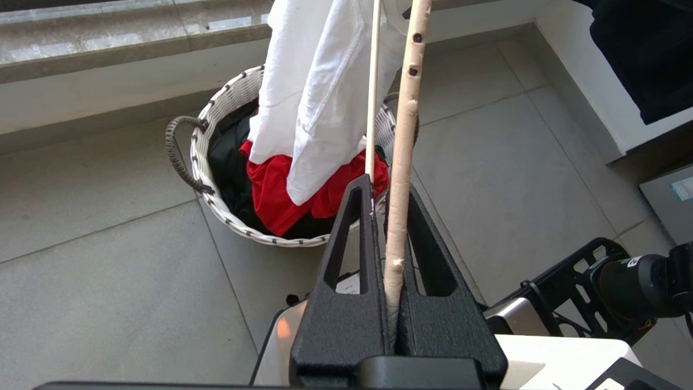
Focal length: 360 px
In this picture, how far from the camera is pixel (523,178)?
127.1 cm, roughly.
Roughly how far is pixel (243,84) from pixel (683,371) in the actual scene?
Around 158.1 cm.
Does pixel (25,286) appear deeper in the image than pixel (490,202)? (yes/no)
no
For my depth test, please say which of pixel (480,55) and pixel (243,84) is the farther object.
Pixel (480,55) is farther.
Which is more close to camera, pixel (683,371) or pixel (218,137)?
Pixel (218,137) is closer.
